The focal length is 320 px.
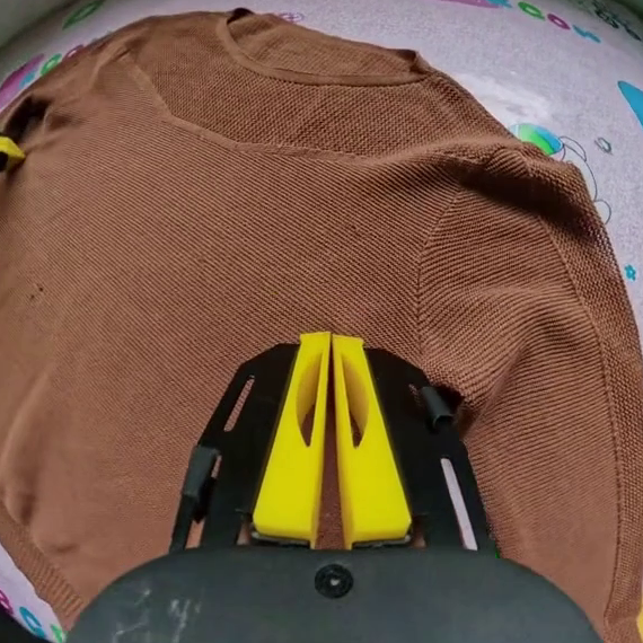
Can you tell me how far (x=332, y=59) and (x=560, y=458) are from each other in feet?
1.254

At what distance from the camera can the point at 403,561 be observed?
4.4 centimetres

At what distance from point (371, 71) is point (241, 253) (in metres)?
0.203

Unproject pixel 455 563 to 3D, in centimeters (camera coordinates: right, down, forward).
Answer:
(2.3, 4.3, 4.3)

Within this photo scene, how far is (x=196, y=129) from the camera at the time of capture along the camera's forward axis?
8.92 inches

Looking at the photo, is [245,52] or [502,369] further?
[245,52]

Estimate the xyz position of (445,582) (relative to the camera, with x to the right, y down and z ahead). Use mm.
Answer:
(21, 45, 40)

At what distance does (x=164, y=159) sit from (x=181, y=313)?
13.2 centimetres

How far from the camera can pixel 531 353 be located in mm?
186

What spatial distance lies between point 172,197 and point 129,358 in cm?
12.2

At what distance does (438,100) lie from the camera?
0.728ft

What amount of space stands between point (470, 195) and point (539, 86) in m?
0.205

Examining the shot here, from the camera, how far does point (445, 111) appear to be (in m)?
0.220

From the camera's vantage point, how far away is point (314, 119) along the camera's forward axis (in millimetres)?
222

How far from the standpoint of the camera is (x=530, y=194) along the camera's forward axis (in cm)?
19.2

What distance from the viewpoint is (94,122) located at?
0.778 feet

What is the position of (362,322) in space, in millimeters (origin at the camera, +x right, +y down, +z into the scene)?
(25, 0, 195)

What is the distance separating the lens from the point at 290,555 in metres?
0.046

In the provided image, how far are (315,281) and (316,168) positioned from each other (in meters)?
0.085
